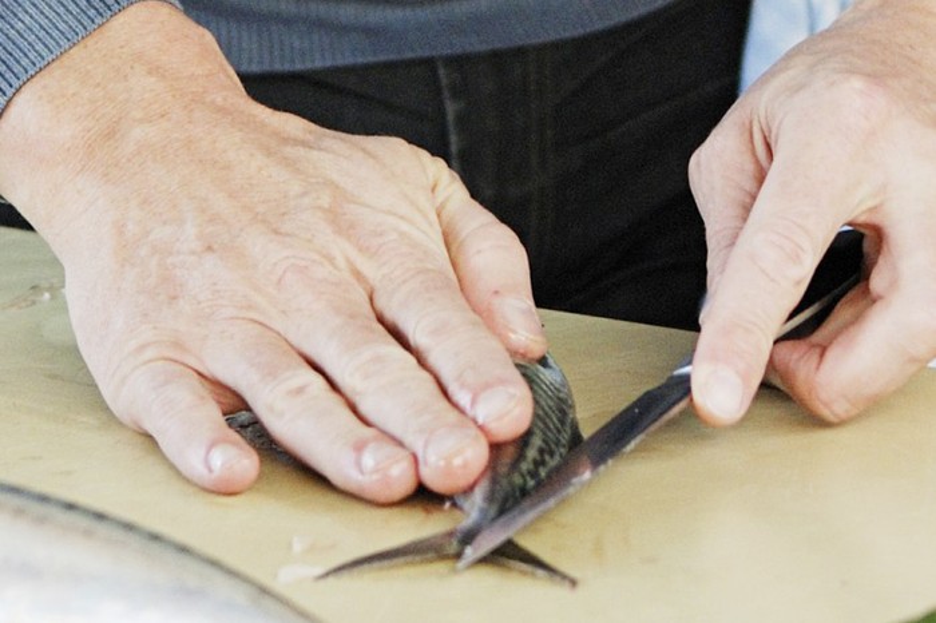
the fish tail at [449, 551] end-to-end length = 2.4 inches.
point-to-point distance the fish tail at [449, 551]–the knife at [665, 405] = 3.4 inches.
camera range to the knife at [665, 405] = 22.3 inches.
